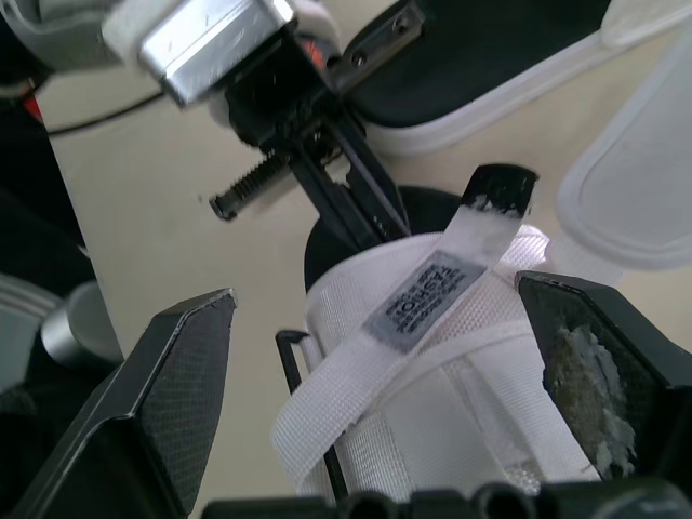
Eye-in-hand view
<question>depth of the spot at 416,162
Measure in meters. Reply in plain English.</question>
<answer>The distance from the camera to the spot at 416,162 is 0.216 m.</answer>
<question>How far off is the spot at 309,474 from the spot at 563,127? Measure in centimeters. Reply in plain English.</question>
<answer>The 3D distance between the spot at 563,127 and the spot at 309,474 comes to 18.7 cm.</answer>
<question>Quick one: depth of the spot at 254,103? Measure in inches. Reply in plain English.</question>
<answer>The camera sees the spot at 254,103 at a depth of 5.6 in.</answer>
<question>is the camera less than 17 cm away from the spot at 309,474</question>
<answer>Yes.</answer>
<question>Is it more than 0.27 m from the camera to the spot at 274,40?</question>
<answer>No.</answer>
